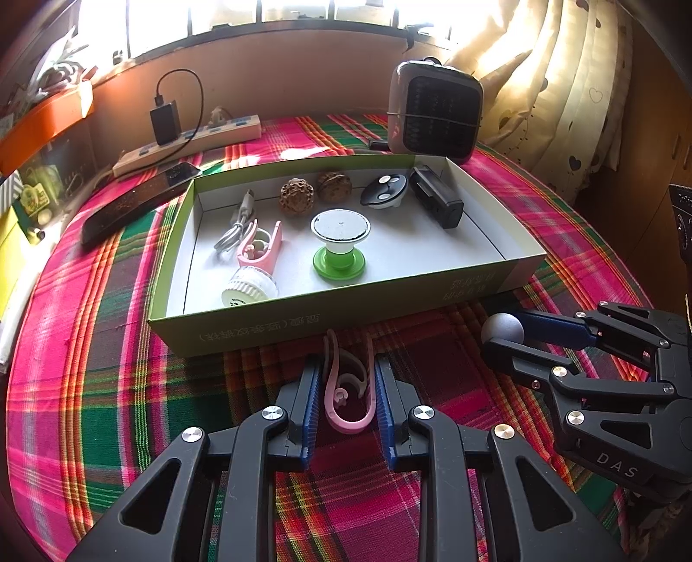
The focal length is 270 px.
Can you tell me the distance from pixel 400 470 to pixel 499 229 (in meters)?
0.194

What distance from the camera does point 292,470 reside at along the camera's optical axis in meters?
0.066

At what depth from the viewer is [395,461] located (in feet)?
0.211

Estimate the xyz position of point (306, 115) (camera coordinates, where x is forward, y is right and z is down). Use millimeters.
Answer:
(441, -78, -355)

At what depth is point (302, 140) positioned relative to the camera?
1.095ft

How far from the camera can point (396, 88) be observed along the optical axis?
0.230m

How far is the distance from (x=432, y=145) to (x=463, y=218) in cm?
12.2

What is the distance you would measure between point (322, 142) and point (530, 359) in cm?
35.4

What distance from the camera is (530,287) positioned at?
6.88 inches

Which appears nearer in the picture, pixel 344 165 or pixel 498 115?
pixel 344 165

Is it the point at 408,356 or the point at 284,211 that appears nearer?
the point at 408,356

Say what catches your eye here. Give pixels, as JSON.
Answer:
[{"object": "bright checked cloth", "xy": [108, 389]}, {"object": "heart-printed curtain", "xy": [575, 87]}]

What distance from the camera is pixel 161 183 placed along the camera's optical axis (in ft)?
0.751

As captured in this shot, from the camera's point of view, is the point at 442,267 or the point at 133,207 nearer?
the point at 442,267

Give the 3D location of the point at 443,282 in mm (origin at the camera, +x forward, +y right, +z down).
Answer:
(130, 50, -6)

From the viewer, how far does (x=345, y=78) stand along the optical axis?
0.410m

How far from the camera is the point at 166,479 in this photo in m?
0.047

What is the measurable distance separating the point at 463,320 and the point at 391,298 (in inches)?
2.30
